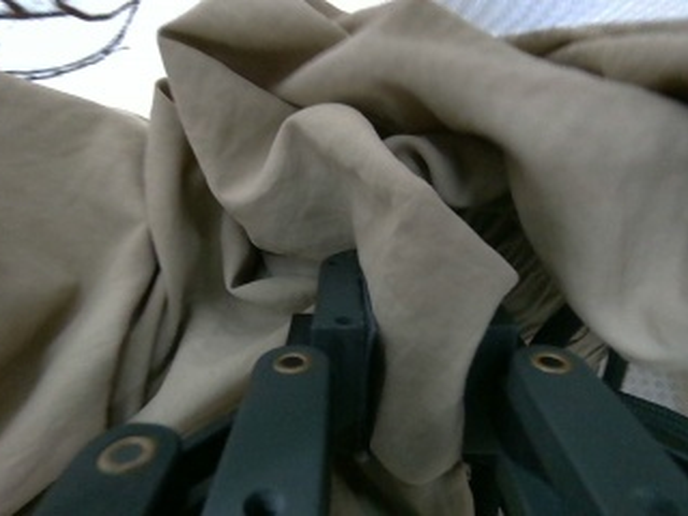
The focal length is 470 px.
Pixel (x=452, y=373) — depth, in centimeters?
Looks like 8 cm.
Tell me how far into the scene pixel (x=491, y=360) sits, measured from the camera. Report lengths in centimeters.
Roughly 8 cm from the viewpoint.
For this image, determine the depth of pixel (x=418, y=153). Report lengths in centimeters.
Somewhere near 9 cm.
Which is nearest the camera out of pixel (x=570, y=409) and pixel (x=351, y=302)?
It looks like pixel (x=570, y=409) is nearer.
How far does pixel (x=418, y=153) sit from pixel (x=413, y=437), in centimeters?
That's roughly 5 cm.
